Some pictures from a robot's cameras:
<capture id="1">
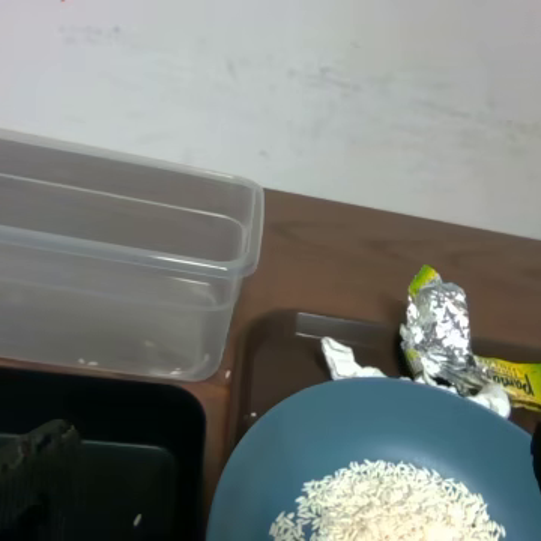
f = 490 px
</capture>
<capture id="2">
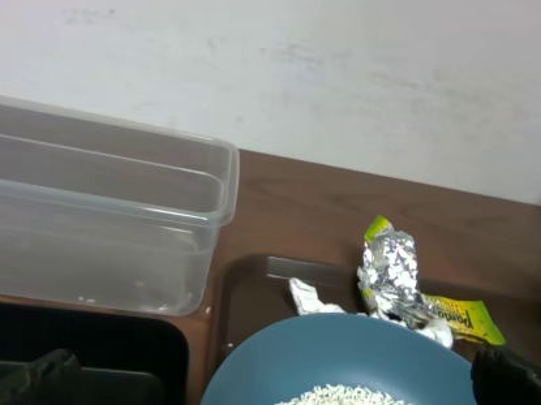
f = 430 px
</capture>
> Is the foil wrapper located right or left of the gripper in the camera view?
right
